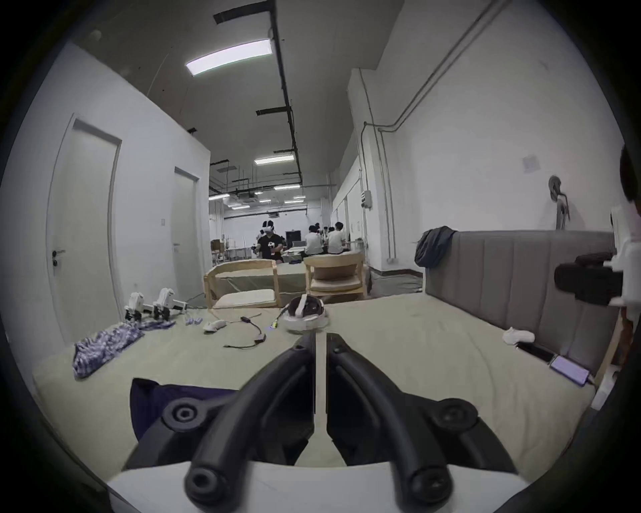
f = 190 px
the surface at (173, 245) distance from lens	8.0ft
the surface at (186, 232) camera distance	9.3ft
camera-to-surface at (321, 115) distance	17.1ft
estimated 3D distance, the surface at (321, 115) to the surface at (186, 232)	18.0ft
the surface at (198, 326) to the surface at (173, 245) straight line	8.0ft
